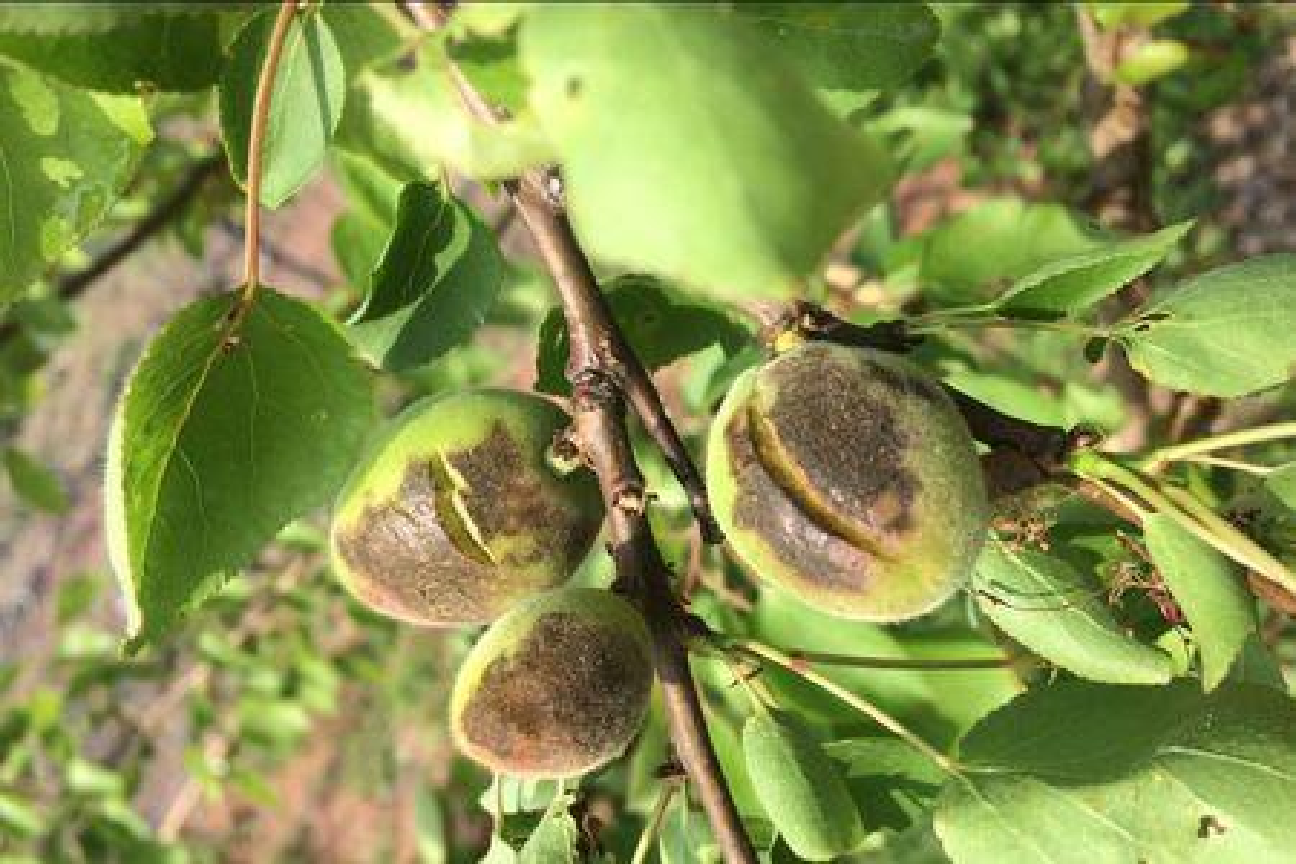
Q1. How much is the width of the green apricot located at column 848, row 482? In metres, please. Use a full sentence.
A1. The green apricot located at column 848, row 482 is roughly 0.034 m across.

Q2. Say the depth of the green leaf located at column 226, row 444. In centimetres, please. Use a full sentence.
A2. The depth of the green leaf located at column 226, row 444 is 28.3 cm.

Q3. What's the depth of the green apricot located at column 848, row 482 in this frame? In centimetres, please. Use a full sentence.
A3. From the viewpoint of this photo, the green apricot located at column 848, row 482 is 25.0 cm away.

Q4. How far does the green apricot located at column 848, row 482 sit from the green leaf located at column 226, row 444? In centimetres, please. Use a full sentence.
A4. The actual distance between the green leaf located at column 226, row 444 and the green apricot located at column 848, row 482 is close to 8.3 cm.

